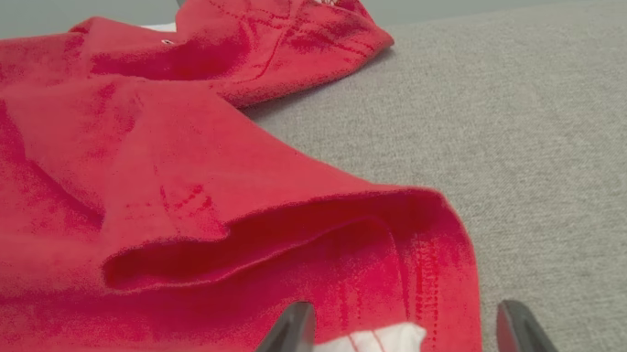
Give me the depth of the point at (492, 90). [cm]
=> It's roughly 20.5 centimetres from the lens.
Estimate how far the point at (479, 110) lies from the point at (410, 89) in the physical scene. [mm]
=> I get 38 millimetres.
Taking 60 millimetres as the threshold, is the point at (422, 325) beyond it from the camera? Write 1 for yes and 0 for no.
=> 1
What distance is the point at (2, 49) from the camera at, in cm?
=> Somewhere near 24.6 centimetres.
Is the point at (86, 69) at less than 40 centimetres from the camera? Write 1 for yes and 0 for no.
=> 1
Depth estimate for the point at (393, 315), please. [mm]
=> Close to 110 millimetres.
